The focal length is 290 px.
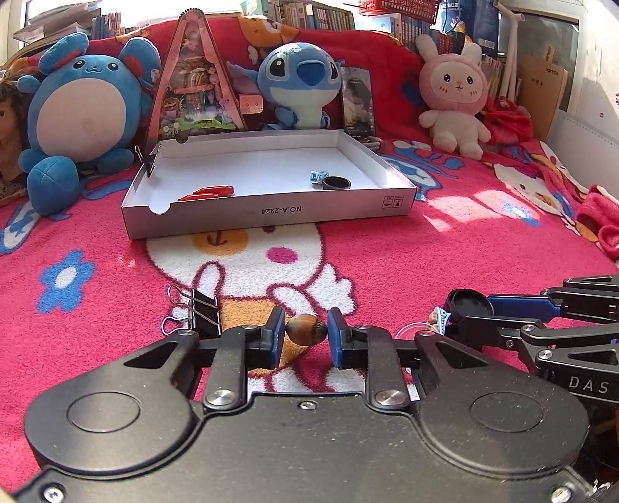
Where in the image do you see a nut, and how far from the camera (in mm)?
(306, 329), 141 mm

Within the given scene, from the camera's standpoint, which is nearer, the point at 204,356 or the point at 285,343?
the point at 204,356

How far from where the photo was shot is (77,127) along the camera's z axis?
0.282 meters

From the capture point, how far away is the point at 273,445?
0.150ft

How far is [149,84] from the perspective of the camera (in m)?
0.359

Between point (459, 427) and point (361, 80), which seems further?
point (361, 80)

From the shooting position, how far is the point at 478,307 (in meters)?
0.171

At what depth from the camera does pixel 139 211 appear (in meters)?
0.219

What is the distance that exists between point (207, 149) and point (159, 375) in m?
0.411

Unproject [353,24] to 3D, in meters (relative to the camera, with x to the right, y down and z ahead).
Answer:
(0.105, -0.508, 0.523)

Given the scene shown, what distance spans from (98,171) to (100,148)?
0.046m

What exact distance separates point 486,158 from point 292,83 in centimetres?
45.3

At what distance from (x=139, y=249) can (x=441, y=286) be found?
0.268m

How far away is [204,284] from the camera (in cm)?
20.4

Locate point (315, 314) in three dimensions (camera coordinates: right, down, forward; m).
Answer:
(0.005, 0.048, 0.192)

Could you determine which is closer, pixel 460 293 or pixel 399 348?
pixel 399 348

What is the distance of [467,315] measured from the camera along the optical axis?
0.539 ft

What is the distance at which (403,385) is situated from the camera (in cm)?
6.4
